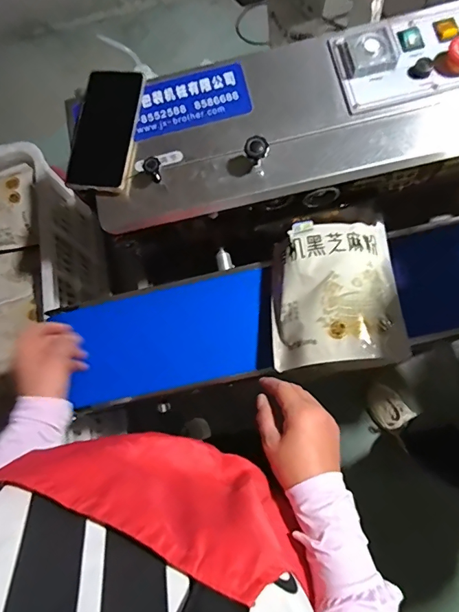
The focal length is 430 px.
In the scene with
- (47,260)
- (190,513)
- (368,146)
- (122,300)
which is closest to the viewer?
(190,513)

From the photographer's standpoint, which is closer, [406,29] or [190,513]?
[190,513]

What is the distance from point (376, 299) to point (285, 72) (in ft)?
0.97

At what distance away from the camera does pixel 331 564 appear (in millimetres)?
365

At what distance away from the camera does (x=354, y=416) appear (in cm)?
132.1

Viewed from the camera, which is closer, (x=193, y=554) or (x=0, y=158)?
(x=193, y=554)

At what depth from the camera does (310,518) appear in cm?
38.3

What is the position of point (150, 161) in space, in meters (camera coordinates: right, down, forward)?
(-0.091, -0.165, 0.496)

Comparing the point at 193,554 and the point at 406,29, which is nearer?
the point at 193,554

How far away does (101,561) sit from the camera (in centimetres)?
23.2

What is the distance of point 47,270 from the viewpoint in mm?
710

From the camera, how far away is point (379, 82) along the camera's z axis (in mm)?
513

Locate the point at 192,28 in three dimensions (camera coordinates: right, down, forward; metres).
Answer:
(-0.148, -1.116, 1.748)

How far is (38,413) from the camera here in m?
0.47

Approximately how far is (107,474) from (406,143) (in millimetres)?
465

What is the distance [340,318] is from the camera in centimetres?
49.6

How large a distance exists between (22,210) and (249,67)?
44.9 centimetres

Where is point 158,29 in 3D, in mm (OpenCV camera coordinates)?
(-287, -1117, 1754)

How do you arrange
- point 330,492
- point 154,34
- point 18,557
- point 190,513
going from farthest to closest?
point 154,34 → point 330,492 → point 190,513 → point 18,557

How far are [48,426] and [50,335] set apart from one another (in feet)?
0.38

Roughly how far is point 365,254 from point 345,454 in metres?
0.97

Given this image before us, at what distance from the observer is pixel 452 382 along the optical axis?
135.7cm

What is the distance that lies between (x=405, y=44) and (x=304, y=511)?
532 mm
